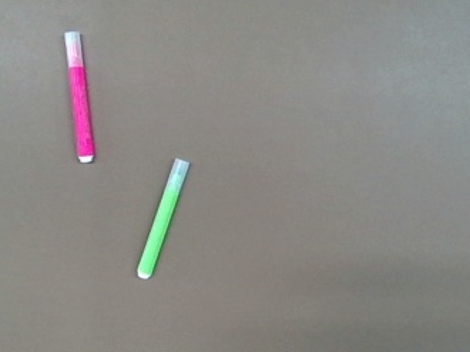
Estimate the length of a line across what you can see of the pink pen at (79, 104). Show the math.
True span ~ 13.3 cm
Opposite edges: (72, 31), (86, 161)
Span in the image = sqrt((86 - 72)**2 + (161 - 31)**2) = 131 px
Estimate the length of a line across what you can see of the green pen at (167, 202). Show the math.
True span ~ 13.2 cm
Opposite edges: (142, 276), (183, 159)
Span in the image = sqrt((183 - 142)**2 + (276 - 159)**2) = 124 px
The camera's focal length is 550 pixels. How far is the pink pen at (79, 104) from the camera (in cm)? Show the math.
Distance = focal length * true span / span in the image = 550 * 13.3 / 131 = 55.8 cm
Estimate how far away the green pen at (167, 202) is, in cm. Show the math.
Distance = focal length * true span / span in the image = 550 * 13.2 / 124 = 58.5 cm
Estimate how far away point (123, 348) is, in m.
0.608
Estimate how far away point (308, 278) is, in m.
0.597
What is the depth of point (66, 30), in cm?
56.6
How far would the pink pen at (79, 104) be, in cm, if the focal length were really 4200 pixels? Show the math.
Distance = focal length * true span / span in the image = 4200 * 13.3 / 131 = 426.4 cm
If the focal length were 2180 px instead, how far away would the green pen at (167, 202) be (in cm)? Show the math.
Distance = focal length * true span / span in the image = 2180 * 13.2 / 124 = 232.1 cm
